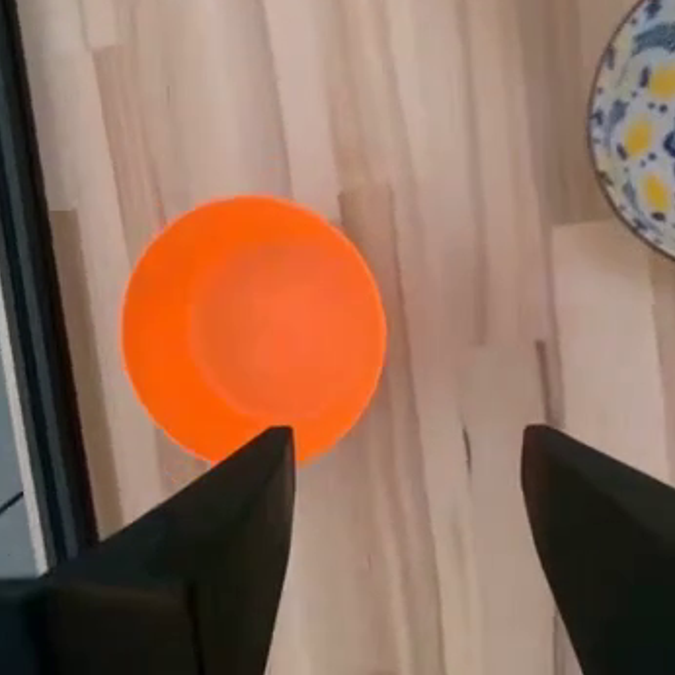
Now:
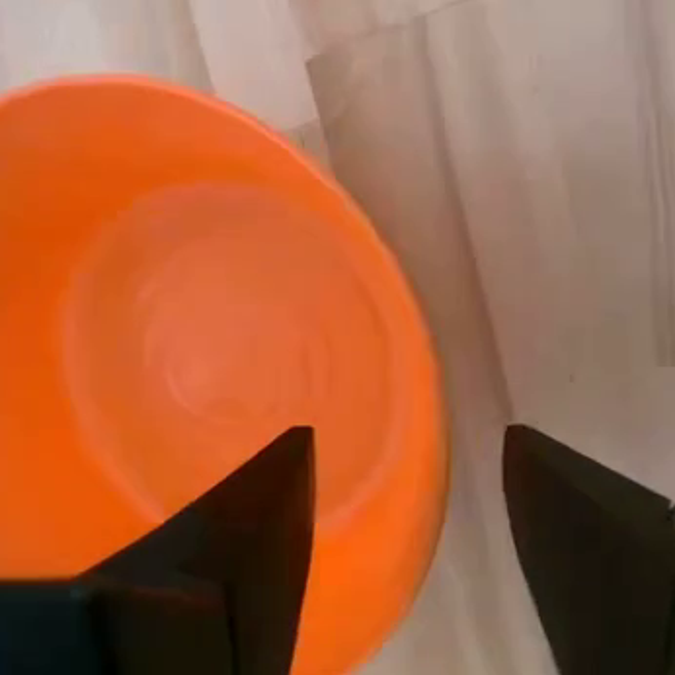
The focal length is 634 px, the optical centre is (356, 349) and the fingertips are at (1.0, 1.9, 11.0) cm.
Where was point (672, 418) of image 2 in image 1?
[478, 370]
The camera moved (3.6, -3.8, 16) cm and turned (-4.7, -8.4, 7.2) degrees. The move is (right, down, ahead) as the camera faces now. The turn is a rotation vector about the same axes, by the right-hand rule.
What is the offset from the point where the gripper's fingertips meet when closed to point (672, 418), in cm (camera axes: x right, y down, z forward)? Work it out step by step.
In image 1: (478, 370)
Lens distortion: small
With the camera's turn undone = (478, 370) rotated by (4.7, 8.4, -7.2) degrees = (576, 296)
Shift in y = 296 - 418 = -122 px
Pixels from centre = 296 - 349 = -53 px
Depth = (focal length * move down - pixels from centre * move ahead) / shift = (634 * (-3.8) - (-53) * 16) / (-122) = (-2409.2 - (-848)) / (-122) = -1561.2 / (-122) = 12.8 cm
Right of the camera = (x - centre x) * depth / focal length = (672 - 356) * 12.8 / 634 = 6.4 cm
Down from the camera = (y - centre y) * depth / focal length = (418 - 349) * 12.8 / 634 = 1.4 cm
Offset = (right, down, depth) - fingertips = (6.4, 1.4, 12.8) - (1.0, 1.9, 11.0) = (5.4, -0.5, 1.8) cm
Between the fingers? no
